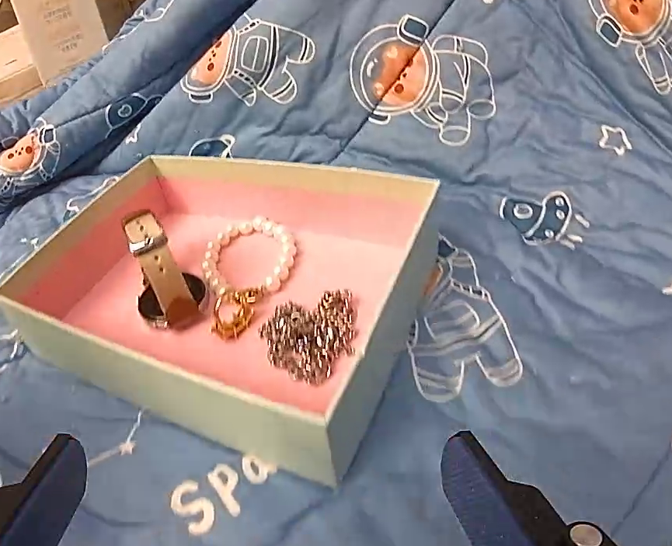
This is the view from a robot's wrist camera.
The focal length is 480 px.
Question: What's the depth to pixel (72,332)? [mm] Reply in plain English.
Answer: About 182 mm from the camera.

Question: Length of the straight line joining pixel (558,311) and pixel (63,139)? [mm] Reply in plain English.
Answer: My estimate is 399 mm.

Question: What's the camera's distance to pixel (581,83)? [mm] Reply in plain English.
Answer: That's 302 mm.

Question: Between pixel (538,85) and pixel (63,139), which is nearer the lens? Reply in plain English.
Answer: The closer one is pixel (538,85).

Question: Depth reading at pixel (558,311)? [mm] Reply in plain English.
Answer: Its depth is about 230 mm.

